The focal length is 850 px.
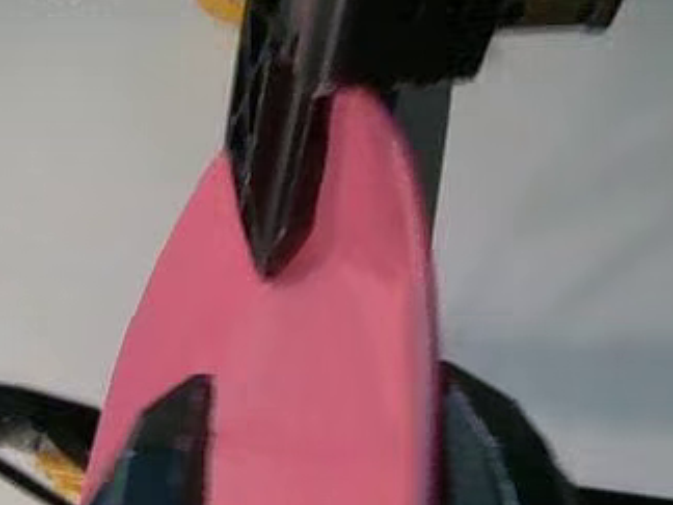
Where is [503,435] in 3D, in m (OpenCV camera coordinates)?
(0.016, 0.018, 0.085)

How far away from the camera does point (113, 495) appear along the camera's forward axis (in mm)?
77

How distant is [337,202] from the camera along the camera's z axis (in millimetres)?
184

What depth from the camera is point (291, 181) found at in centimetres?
19.3

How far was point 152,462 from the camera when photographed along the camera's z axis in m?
0.082

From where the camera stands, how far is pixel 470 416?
88mm

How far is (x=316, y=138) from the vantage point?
0.183 metres

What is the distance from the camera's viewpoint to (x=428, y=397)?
104 millimetres

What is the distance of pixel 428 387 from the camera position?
0.353 feet

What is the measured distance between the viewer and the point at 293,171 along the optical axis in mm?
191
